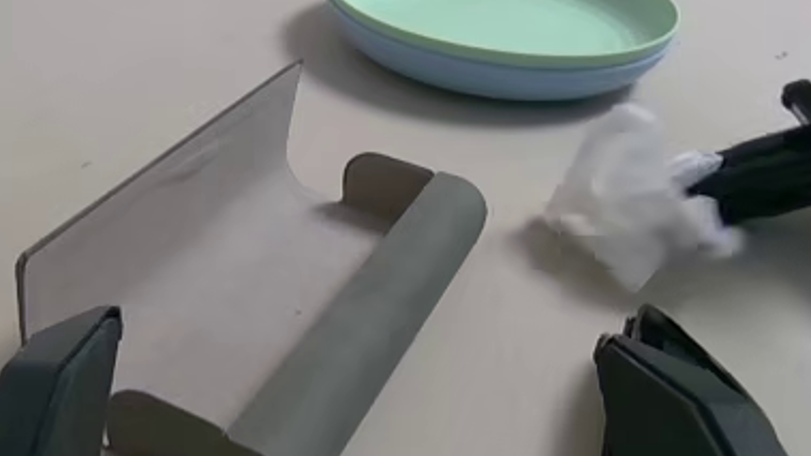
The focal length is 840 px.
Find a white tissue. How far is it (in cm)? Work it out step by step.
Location: (621, 202)
Opposite edges: (574, 160), (726, 255)
Apparent span = √((726 − 574)² + (255 − 160)²) = 179 px
Real span ≈ 7.3 cm
Distance from the camera = focal length × real span / apparent span = 840 × 7.3 / 179 = 34.3 cm
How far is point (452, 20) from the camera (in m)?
0.48
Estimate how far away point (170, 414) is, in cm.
21.3
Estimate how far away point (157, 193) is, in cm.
25.4
